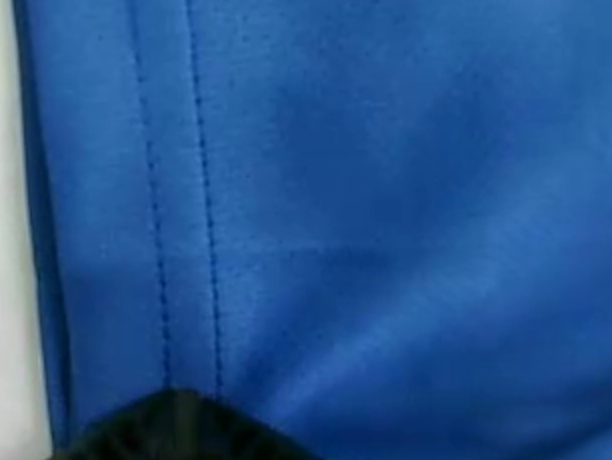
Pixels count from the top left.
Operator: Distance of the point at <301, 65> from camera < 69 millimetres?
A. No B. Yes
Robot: A
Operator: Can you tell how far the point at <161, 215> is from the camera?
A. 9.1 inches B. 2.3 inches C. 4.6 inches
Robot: C
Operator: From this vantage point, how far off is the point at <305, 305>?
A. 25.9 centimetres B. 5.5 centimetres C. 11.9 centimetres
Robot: C
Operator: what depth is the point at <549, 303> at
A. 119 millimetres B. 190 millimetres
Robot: A
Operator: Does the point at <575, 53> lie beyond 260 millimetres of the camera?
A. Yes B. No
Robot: B
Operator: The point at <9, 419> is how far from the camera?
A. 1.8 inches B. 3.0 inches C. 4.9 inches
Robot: C
